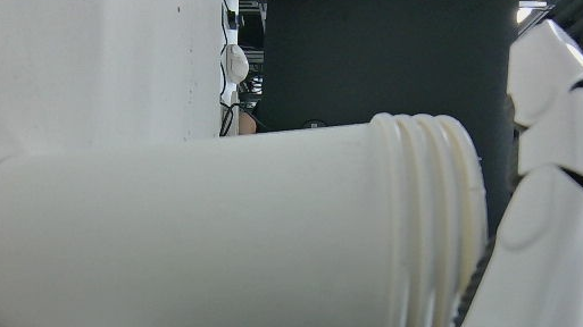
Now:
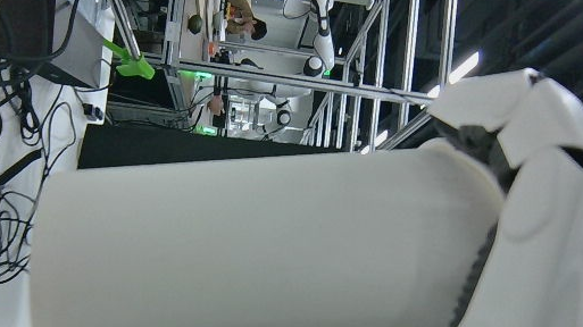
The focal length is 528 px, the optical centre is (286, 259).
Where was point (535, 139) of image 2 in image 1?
moved
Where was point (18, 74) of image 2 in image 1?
out of view
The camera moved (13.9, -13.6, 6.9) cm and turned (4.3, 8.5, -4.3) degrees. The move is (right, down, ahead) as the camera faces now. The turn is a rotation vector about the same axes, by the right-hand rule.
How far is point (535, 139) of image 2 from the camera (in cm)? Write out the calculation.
Match in image 1: it moved, so can't triangulate
Estimated depth ≈ 8.8 cm
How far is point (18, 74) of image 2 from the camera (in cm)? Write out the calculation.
Match in image 1: out of view, so can't triangulate
Estimated depth ≈ 65.5 cm
